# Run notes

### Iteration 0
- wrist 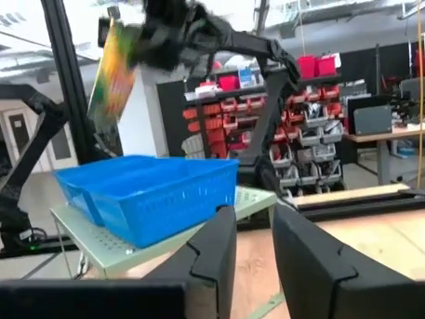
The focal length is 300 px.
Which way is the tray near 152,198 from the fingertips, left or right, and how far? left 7.6 cm

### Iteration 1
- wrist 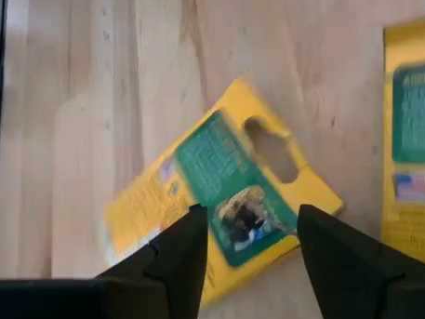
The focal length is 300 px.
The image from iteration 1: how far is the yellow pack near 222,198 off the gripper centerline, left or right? left 1.1 cm

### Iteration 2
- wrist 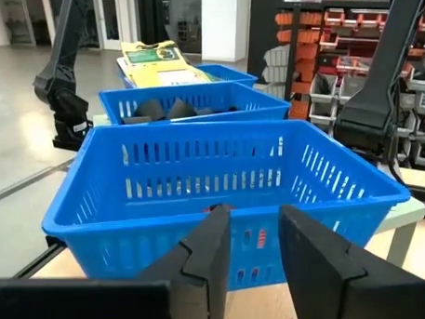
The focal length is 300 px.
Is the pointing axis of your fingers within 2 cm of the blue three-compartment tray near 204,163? nope
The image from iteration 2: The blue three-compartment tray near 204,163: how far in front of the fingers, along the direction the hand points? roughly 11.3 cm
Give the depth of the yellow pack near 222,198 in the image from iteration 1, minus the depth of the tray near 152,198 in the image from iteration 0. -14.6 cm
